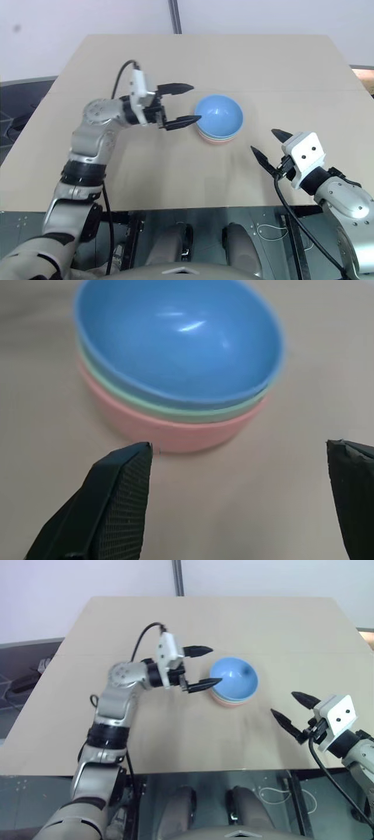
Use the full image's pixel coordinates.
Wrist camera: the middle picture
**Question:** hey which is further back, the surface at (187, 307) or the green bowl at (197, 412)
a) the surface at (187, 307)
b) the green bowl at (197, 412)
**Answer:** a)

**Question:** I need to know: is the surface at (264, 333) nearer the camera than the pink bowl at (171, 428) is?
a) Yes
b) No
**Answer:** b)

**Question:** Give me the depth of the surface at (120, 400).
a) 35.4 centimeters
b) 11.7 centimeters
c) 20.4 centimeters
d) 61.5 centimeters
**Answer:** c)

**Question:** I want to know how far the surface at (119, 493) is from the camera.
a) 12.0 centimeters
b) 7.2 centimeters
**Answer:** b)

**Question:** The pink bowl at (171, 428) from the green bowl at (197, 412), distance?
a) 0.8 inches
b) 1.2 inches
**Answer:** a)

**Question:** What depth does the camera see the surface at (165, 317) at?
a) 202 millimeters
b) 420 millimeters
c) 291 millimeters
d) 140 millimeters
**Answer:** c)

